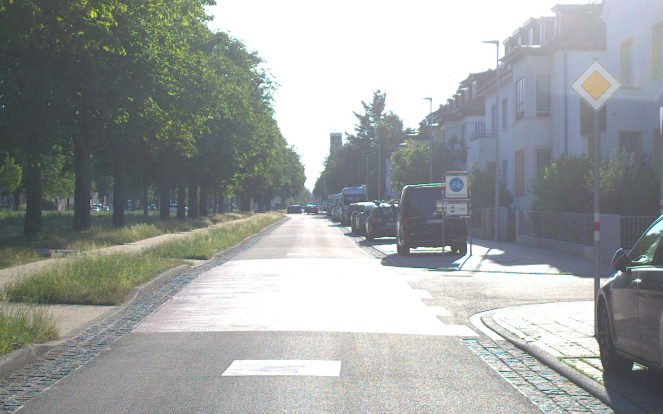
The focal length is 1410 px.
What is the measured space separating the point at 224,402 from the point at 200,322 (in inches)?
266

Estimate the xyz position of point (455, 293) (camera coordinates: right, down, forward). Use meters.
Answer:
(2.07, 1.44, 23.46)

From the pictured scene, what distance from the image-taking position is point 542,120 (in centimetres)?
5641

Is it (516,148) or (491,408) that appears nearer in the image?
(491,408)

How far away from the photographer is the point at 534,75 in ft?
190

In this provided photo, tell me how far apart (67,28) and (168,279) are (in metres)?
13.4

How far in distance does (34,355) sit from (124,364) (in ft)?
2.98

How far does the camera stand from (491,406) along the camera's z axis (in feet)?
33.4

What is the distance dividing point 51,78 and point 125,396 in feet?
101

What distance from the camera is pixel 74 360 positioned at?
13.2m

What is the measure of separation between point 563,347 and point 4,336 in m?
5.69

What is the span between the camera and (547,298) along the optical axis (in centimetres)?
2323

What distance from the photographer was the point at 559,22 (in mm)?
61802

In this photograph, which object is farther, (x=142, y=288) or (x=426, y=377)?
(x=142, y=288)

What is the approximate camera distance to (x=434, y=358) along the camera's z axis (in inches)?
533

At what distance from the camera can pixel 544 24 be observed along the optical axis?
2587 inches

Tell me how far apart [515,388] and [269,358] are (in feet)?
8.69

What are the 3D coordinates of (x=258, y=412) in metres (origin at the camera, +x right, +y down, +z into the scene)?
(-0.51, 1.42, 9.77)

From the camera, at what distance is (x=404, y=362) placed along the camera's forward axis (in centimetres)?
1305

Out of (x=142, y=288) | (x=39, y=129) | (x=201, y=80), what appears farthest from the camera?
(x=201, y=80)

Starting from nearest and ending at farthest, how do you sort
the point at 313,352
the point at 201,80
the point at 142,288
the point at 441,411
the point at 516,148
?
1. the point at 441,411
2. the point at 313,352
3. the point at 142,288
4. the point at 201,80
5. the point at 516,148

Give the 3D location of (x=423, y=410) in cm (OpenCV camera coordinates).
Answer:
(65, 142, 986)
